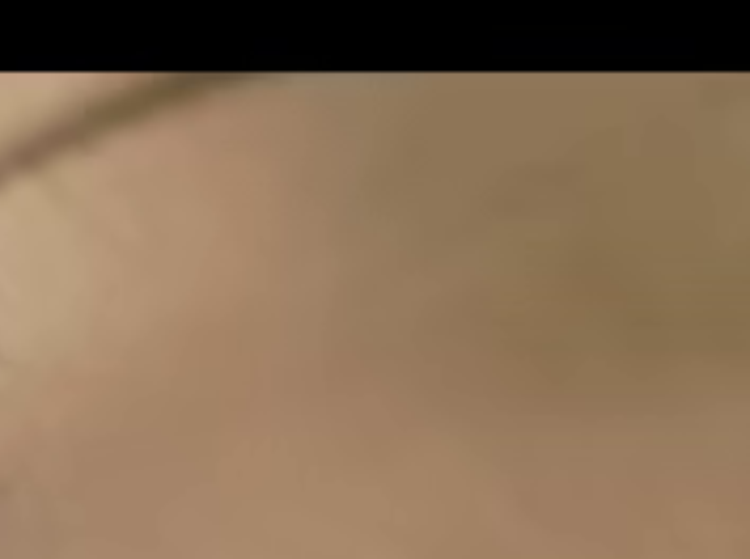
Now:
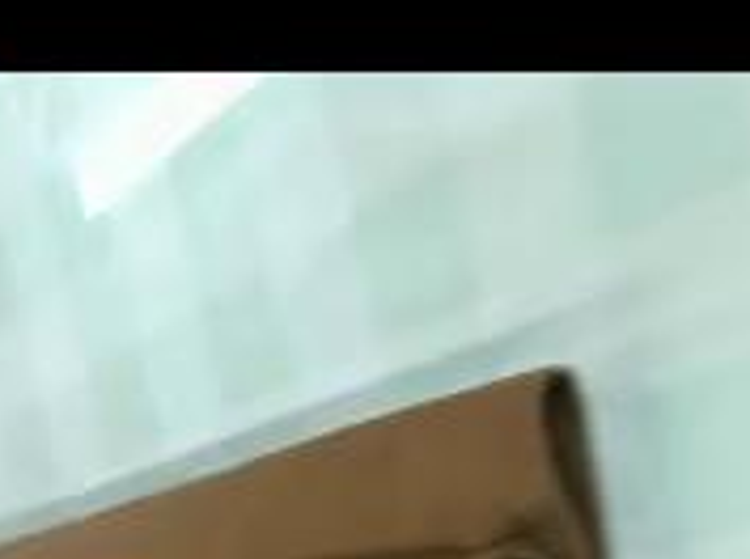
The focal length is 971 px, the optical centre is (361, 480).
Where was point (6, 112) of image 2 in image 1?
out of view
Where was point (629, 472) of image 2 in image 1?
out of view
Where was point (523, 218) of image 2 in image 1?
out of view
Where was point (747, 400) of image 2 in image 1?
out of view
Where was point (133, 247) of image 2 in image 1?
out of view
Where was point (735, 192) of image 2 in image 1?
out of view
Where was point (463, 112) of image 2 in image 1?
out of view
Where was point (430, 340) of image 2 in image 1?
out of view
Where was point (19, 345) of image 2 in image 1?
out of view
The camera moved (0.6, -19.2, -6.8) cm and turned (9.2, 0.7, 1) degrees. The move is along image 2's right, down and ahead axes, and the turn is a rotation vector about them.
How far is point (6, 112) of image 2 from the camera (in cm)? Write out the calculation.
Match in image 1: out of view, so can't triangulate
Estimated depth ~ 42.4 cm
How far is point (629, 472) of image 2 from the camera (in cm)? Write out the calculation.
Match in image 1: out of view, so can't triangulate
Estimated depth ~ 26.8 cm
